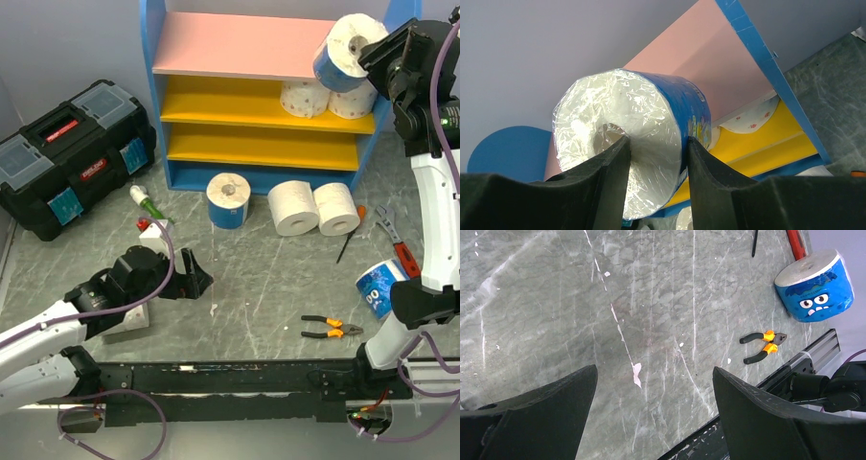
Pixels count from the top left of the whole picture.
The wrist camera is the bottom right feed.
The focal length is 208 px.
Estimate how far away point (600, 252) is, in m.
0.257
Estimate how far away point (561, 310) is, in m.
0.231
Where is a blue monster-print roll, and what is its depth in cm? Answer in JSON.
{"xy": [815, 289], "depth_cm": 38.2}
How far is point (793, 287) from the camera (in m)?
0.402
